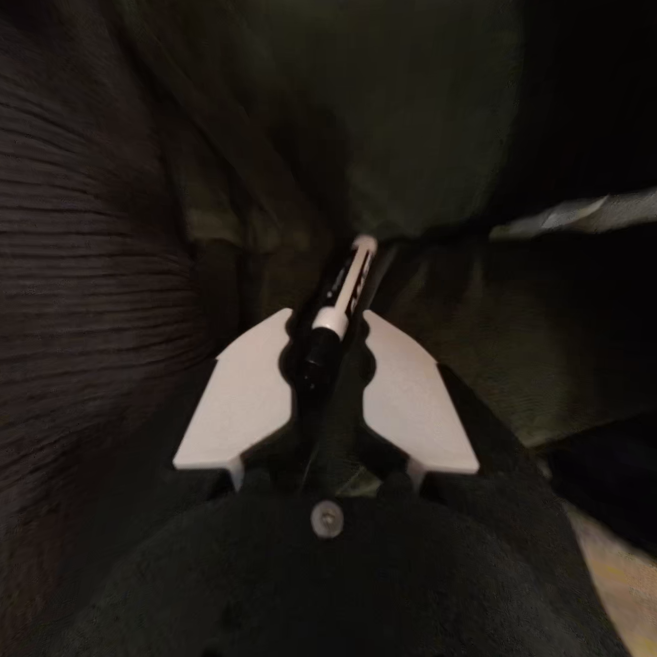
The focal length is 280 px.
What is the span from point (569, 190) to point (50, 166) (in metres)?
0.288

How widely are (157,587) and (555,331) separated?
0.243 metres

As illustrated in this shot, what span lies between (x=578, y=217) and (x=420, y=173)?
1.797 feet

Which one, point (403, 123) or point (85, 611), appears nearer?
point (85, 611)

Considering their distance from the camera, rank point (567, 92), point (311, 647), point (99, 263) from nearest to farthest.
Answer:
point (311, 647), point (99, 263), point (567, 92)

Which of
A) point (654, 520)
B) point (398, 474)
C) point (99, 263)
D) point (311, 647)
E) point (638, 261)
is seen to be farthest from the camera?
point (654, 520)

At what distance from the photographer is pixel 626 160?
0.176m

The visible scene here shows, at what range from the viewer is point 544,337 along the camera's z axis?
0.193 metres

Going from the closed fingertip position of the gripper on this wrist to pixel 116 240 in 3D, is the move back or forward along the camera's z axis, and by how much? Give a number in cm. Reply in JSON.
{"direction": "back", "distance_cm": 4.9}

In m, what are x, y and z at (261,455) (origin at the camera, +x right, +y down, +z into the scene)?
(-0.016, 0.031, 0.068)

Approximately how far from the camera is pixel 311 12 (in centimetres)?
12.0

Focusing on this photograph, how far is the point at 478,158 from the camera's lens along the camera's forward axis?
0.559ft

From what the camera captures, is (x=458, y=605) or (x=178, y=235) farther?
(x=178, y=235)

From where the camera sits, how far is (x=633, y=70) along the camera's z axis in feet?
0.458

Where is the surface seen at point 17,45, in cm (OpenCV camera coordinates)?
(-9.2, -8.4, 8.2)

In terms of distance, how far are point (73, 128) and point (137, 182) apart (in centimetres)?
2.1

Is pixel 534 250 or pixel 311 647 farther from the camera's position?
pixel 534 250

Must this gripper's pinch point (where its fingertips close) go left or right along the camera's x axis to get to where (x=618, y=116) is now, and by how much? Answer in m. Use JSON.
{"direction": "right", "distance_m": 0.165}

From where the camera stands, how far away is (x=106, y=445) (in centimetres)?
9.1

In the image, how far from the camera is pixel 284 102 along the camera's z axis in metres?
0.139

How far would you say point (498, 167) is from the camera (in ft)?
0.577

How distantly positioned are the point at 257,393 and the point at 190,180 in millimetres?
111

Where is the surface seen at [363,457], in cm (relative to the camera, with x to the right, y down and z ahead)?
(1.0, 3.6, 7.6)

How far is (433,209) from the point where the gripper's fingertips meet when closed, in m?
0.114

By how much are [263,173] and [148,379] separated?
114 mm

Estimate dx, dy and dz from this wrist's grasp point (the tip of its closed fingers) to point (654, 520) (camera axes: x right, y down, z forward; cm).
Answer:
(38.3, 23.3, 17.8)

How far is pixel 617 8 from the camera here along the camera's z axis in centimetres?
12.5
